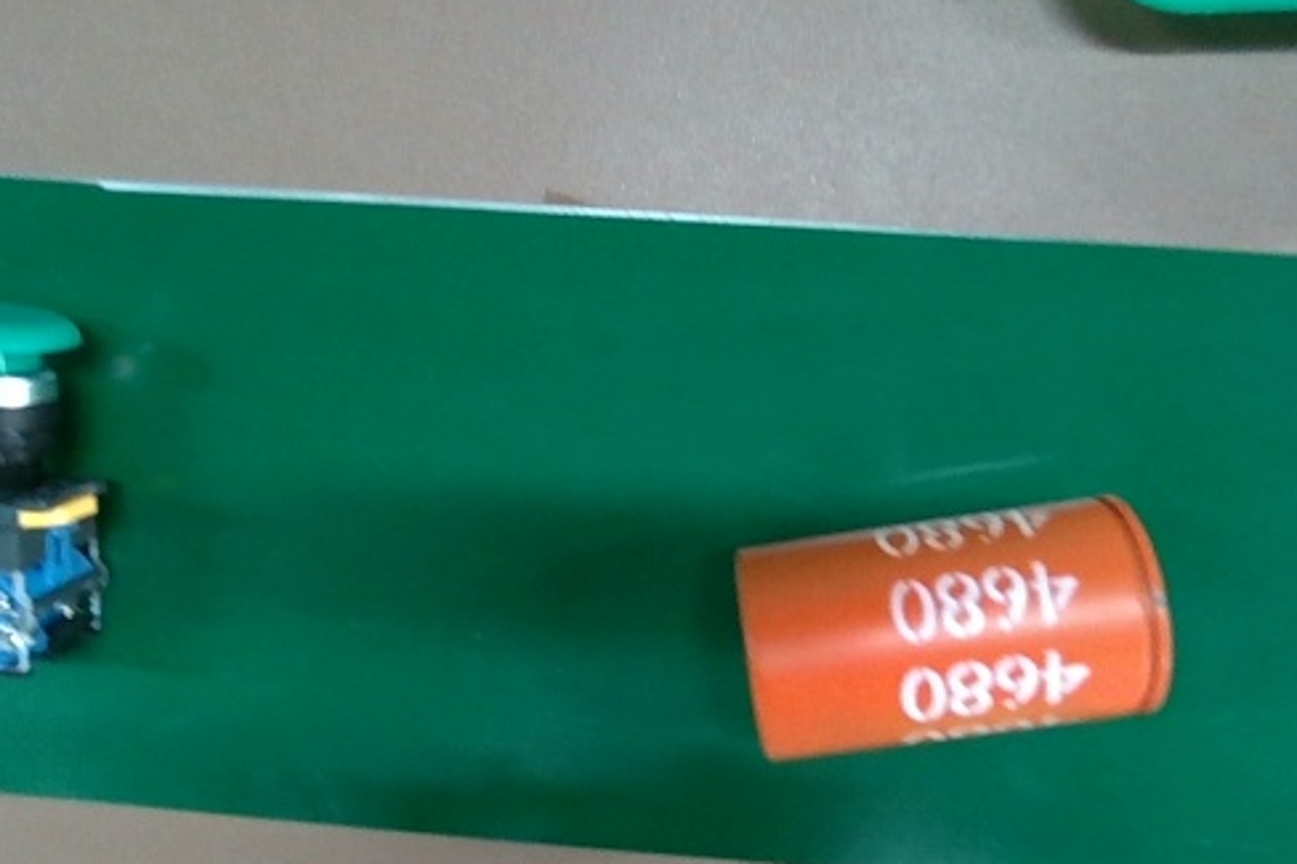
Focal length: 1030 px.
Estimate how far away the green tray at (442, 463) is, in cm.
23.7
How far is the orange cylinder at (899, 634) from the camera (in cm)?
19.6
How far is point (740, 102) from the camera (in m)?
0.285
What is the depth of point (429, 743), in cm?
24.4
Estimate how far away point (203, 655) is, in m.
0.245
